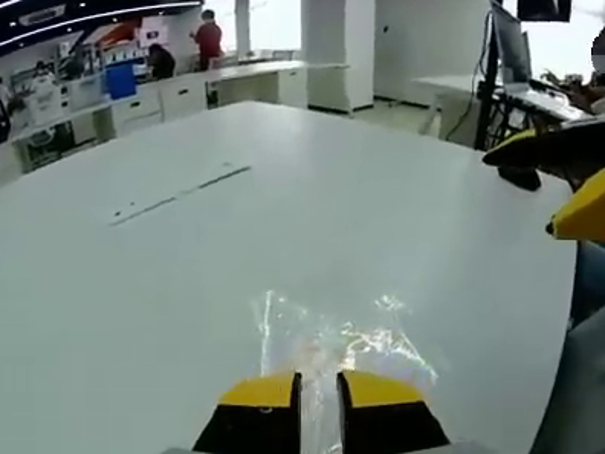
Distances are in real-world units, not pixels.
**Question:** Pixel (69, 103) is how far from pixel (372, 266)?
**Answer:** approx. 247.7 cm

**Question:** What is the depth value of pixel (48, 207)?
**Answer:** approx. 52.9 cm

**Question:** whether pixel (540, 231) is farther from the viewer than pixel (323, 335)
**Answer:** yep

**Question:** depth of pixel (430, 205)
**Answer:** approx. 47.2 cm

